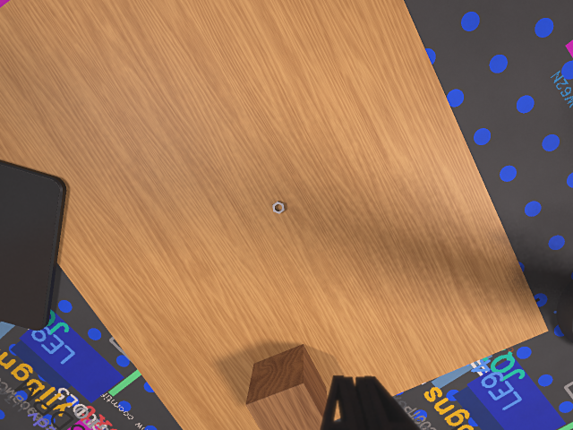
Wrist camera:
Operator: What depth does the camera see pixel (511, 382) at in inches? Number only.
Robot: 13.7
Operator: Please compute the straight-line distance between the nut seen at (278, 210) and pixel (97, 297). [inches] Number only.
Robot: 7.8
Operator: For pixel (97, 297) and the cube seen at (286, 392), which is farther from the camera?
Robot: pixel (97, 297)
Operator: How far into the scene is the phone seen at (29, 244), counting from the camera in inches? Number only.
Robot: 12.6
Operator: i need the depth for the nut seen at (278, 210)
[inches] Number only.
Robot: 12.1
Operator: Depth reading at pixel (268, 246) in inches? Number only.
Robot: 12.6
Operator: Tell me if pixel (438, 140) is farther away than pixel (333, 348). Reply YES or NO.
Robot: NO
